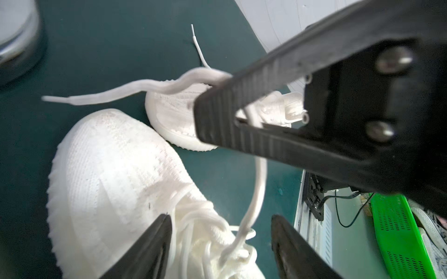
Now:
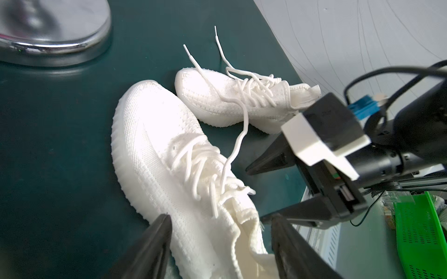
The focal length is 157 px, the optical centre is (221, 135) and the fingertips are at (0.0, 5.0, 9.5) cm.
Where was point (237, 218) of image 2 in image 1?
out of view
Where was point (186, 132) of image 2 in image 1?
[165, 178]
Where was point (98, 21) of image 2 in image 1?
[16, 21]
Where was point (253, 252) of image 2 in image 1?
out of view
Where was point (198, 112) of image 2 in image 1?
[179, 139]
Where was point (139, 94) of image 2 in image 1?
[91, 134]
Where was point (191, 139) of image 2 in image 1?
[173, 190]
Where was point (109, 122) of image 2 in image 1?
[44, 184]
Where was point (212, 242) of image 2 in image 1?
out of view
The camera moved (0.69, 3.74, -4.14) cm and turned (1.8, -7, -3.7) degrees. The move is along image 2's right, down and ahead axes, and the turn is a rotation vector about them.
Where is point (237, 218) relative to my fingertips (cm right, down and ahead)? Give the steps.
Same point in image 1: out of view, so can't triangulate
Depth ≈ 13.2 cm
Right of the camera ≈ 1.4 cm
Down from the camera ≈ 6.6 cm
Offset = (right, down, depth) - fingertips = (1.4, 6.6, 13.2) - (0.0, 5.0, 9.5) = (1.4, 1.6, 3.7) cm
Is that point where the fingertips would close? no
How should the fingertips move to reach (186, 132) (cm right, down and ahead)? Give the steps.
Same point in image 1: (165, 178)
Lens distortion: small
With the camera's turn undone = (165, 178) rotated by (-1.8, 7, 3.7) degrees = (183, 179)
Disparity in y = 179 - 132 = 47 px
Pixels from centre = 179 - 135 = 44 px
Depth = (focal length · move down - pixels from centre · move ahead) / disparity = (157 · 3.74 - 44 · (-4.14)) / 47 = (587.18 - (-182.16)) / 47 = 769.34 / 47 = 16.4 cm
Right of the camera = (x - centre x) · depth / focal length = (186 - 221) · 16.4 / 157 = -3.7 cm
Down from the camera = (y - centre y) · depth / focal length = (132 - 135) · 16.4 / 157 = -0.3 cm
Offset = (right, down, depth) - fingertips = (-3.7, -0.3, 16.4) - (0.0, 5.0, 9.5) = (-3.7, -5.3, 6.9) cm
Is that point where the fingertips would close? no
